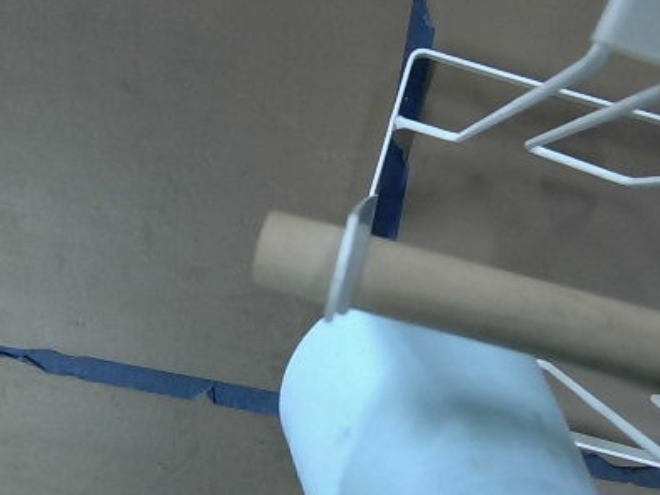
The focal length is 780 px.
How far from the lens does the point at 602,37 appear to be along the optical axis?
0.483 feet

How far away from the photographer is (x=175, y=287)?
0.319 meters

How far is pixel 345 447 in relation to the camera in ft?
0.577

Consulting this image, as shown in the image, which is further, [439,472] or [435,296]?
[439,472]

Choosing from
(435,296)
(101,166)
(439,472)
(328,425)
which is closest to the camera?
(435,296)

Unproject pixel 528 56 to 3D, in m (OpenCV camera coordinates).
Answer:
(0.076, -0.073, 0.295)

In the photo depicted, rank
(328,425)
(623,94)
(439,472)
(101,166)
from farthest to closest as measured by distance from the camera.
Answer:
(101,166)
(623,94)
(328,425)
(439,472)

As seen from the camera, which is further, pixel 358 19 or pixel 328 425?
pixel 358 19

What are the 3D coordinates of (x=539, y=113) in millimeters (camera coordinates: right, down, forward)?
(81, -52, 296)

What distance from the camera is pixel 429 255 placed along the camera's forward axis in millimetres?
132

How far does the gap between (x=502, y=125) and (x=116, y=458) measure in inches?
8.21

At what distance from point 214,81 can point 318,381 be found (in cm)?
15.3

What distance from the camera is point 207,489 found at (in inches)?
12.82

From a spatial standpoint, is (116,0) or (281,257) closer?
(281,257)

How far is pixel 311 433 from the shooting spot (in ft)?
0.641

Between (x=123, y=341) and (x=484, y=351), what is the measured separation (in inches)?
7.33

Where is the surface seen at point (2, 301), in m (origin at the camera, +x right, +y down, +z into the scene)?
(-0.133, 0.022, 0.327)

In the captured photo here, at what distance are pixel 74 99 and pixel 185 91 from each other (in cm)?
4.4

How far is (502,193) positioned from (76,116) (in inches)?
6.69

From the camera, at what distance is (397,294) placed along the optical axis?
5.07 inches

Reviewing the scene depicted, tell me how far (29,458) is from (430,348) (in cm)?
22.1

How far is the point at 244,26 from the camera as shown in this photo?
0.306m

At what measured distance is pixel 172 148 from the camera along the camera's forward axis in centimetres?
31.4
